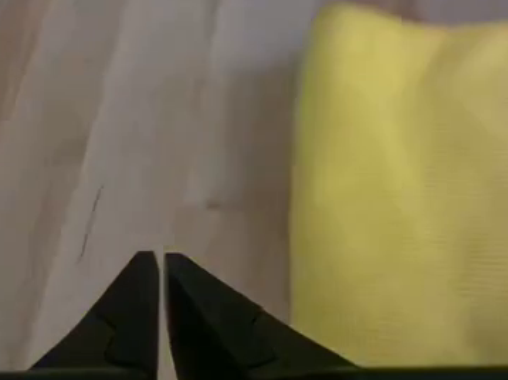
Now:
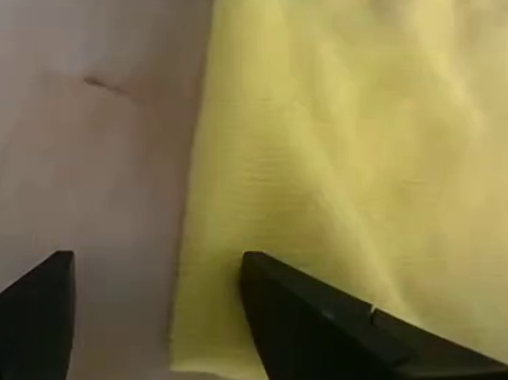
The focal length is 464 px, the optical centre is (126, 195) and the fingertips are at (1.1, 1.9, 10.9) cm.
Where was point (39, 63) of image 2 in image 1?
[176, 197]
